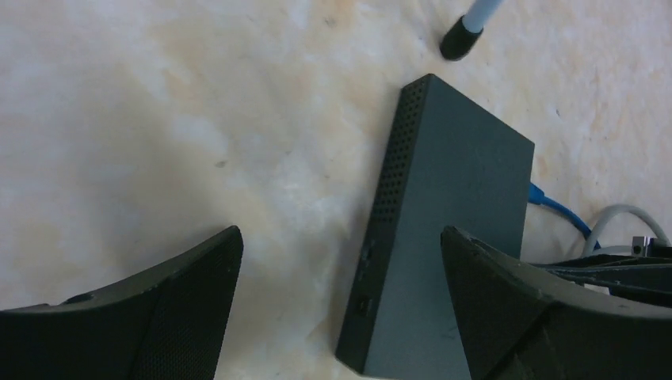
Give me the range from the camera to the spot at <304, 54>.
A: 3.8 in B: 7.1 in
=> B
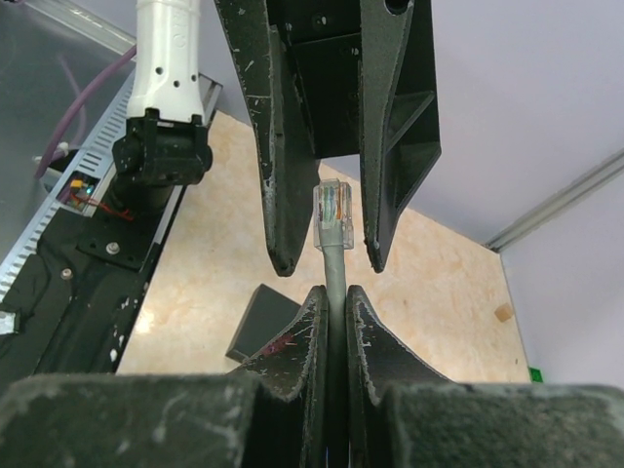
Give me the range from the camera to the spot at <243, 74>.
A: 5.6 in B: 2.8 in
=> A
